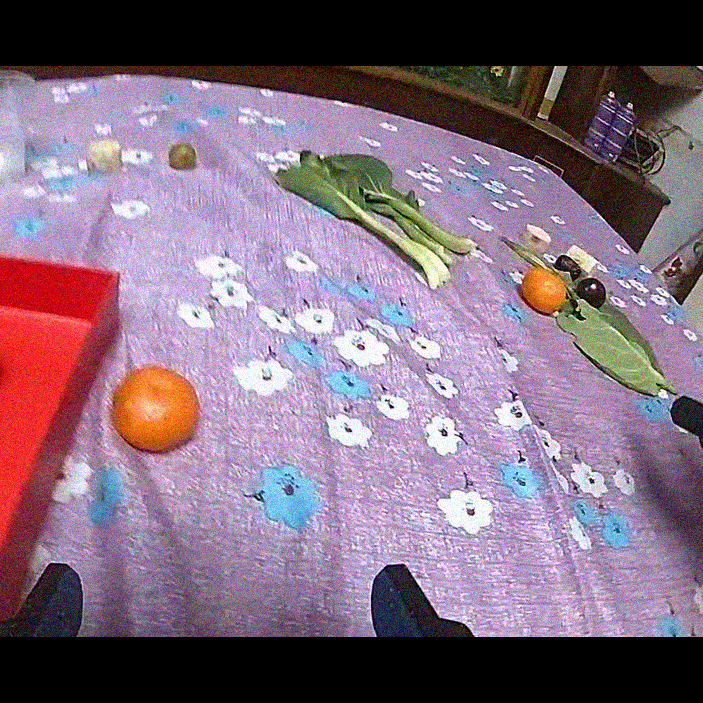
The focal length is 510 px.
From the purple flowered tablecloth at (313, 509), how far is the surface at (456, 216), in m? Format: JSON {"estimate_m": 0.363}
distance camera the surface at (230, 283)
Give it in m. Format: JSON {"estimate_m": 0.285}
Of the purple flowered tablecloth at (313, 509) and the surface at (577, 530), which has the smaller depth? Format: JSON {"estimate": "purple flowered tablecloth at (313, 509)"}
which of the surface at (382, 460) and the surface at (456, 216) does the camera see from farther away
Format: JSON {"estimate": "surface at (456, 216)"}
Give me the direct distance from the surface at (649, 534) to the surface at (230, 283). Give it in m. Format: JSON {"estimate_m": 0.288}
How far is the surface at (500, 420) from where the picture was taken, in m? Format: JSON {"estimate_m": 0.271}
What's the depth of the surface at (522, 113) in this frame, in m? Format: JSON {"estimate_m": 1.409}
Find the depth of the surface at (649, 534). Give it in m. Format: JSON {"estimate_m": 0.250}
